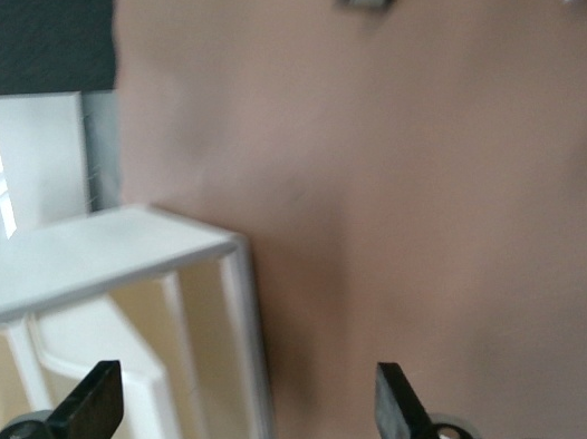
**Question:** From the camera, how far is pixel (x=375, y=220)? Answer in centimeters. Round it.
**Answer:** 31 centimetres

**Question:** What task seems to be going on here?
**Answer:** Unclear; the open gripper isn't holding anything visible.

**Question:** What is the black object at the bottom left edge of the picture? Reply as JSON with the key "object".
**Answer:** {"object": "gripper finger"}

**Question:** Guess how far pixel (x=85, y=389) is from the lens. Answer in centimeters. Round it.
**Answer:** 13 centimetres

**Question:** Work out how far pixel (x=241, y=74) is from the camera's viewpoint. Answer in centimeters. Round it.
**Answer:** 41 centimetres

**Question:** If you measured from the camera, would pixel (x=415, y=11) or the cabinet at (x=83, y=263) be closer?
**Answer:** pixel (x=415, y=11)

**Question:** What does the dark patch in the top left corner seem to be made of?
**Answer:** It has a rough, dark surface that looks like fabric or carpet, though the blur makes it hard to be sure.

